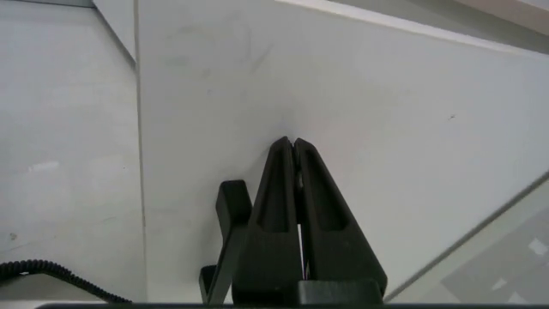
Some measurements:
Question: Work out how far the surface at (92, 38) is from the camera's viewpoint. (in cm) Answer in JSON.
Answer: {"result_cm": 96.6}

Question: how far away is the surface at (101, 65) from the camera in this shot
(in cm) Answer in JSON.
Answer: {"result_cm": 93.3}

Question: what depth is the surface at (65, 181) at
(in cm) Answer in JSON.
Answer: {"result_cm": 71.2}

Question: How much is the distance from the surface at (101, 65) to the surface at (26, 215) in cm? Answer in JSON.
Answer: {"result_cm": 53.0}

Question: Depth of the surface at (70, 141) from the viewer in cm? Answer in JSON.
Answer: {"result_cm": 76.8}

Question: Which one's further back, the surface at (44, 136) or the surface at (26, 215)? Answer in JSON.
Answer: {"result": "surface at (44, 136)"}

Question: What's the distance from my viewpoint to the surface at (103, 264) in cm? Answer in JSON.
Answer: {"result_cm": 66.7}

